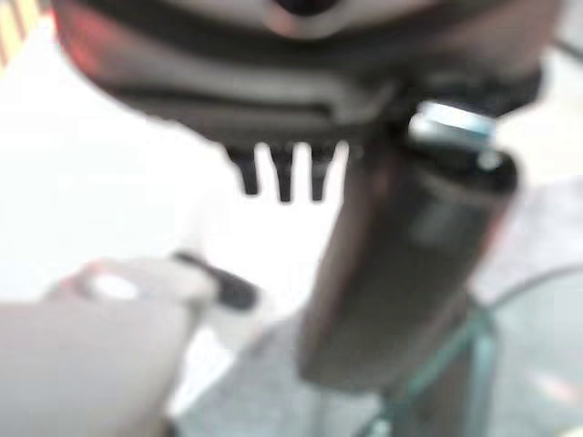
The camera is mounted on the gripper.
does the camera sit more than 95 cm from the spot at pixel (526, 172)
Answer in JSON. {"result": false}
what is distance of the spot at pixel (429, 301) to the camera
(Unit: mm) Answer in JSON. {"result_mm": 61}
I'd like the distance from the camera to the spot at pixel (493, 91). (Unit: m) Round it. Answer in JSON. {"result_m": 0.04}
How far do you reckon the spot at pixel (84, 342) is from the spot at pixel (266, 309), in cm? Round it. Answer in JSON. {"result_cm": 36}
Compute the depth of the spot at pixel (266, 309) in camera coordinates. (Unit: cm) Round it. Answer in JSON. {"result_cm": 53}
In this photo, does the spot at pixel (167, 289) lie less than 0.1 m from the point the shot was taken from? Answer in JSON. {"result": false}
